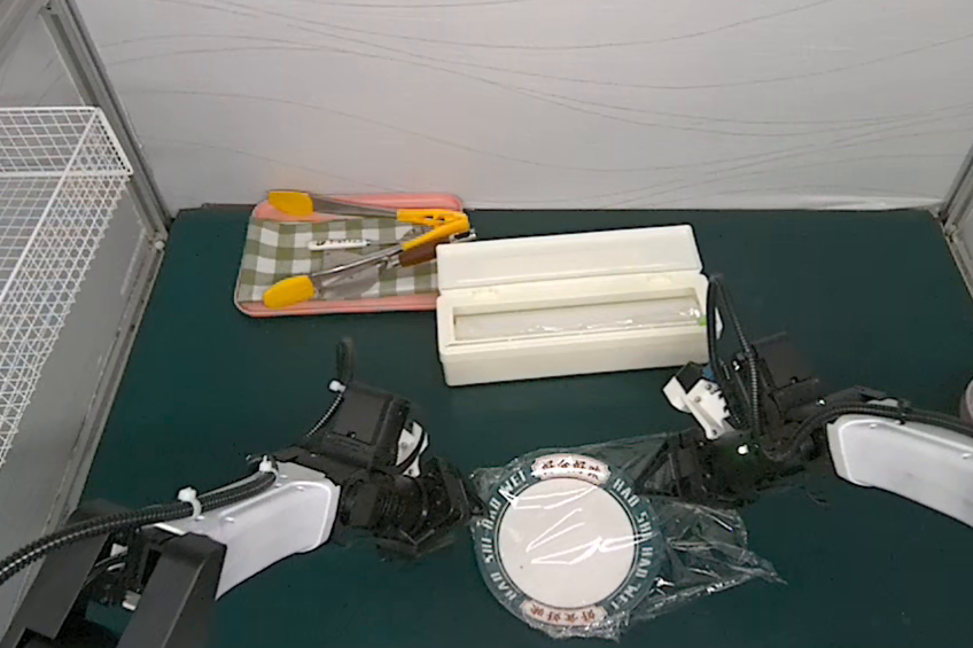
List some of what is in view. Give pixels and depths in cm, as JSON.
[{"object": "yellow handled tongs", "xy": [419, 234], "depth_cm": 116.4}, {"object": "pink tray checkered cloth", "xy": [343, 257], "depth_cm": 116.3}]
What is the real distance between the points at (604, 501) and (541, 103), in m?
0.54
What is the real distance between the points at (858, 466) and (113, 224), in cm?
68.5
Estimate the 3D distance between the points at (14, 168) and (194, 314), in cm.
33.6
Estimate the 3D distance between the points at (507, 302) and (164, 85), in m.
0.52
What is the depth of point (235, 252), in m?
1.16
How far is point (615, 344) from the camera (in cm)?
100.6
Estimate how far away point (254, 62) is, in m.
1.04
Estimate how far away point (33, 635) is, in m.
0.46
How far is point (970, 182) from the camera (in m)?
1.21
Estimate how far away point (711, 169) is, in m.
1.22
